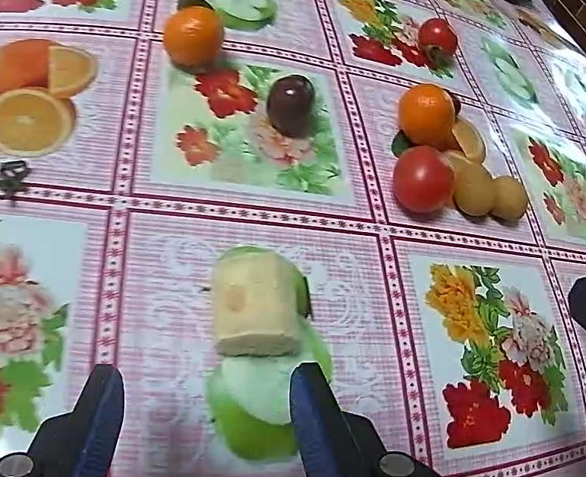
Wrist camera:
closest between the spot at pixel (516, 65) and the spot at pixel (447, 405) ... The spot at pixel (447, 405)
line length the spot at pixel (516, 65) to the spot at pixel (497, 270) ... 0.254m
camera-to-spot at pixel (497, 270) distance ... 0.242m
